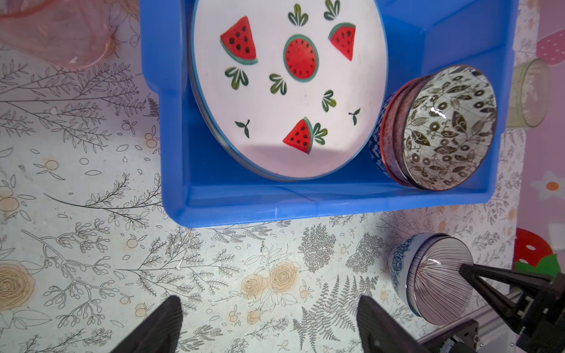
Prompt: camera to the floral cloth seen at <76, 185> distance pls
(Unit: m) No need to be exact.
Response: 0.18

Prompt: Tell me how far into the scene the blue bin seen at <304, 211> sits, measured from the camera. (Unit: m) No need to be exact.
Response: 0.16

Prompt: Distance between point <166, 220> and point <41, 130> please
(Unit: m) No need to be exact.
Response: 0.12

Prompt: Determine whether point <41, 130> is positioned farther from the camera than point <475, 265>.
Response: no

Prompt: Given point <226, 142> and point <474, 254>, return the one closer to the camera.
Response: point <226, 142>

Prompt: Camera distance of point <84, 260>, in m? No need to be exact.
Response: 0.18

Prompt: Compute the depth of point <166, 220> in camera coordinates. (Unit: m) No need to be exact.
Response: 0.21

